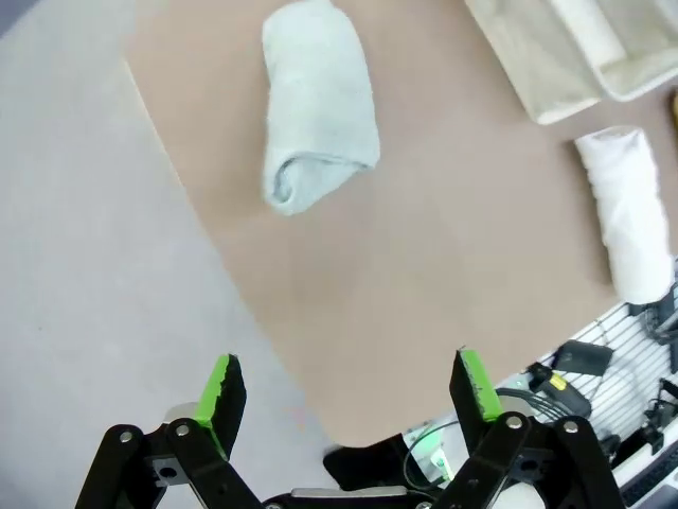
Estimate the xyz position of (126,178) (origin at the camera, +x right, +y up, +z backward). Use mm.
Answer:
(-766, 292, -1228)

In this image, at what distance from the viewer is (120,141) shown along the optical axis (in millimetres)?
1196

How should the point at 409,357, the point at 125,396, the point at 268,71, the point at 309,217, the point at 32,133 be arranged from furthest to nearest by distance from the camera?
1. the point at 125,396
2. the point at 32,133
3. the point at 409,357
4. the point at 309,217
5. the point at 268,71

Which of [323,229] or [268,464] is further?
[268,464]

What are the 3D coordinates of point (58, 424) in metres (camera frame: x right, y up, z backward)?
(-1.428, -0.846, -1.459)

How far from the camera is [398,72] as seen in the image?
36.7 cm

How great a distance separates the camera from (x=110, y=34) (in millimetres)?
1094

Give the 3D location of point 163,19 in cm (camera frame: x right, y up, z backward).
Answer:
(-19.6, 27.0, -34.2)

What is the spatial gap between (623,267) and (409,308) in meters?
0.272

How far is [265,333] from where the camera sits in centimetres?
42.2

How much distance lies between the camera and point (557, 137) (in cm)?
38.5

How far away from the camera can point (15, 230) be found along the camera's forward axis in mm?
1237

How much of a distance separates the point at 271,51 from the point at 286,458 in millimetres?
1593

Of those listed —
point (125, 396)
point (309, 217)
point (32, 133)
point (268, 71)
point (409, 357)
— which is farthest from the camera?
point (125, 396)

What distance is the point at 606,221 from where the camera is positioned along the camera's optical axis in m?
0.371

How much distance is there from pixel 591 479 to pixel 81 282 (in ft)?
5.414

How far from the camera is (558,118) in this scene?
1.236 ft

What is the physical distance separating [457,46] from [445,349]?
0.348 m

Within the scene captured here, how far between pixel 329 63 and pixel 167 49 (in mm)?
212

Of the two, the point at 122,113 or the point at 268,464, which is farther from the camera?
the point at 268,464

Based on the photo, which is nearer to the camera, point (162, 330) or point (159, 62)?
point (159, 62)

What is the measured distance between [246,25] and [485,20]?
26.1cm

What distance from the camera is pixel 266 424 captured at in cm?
146.6
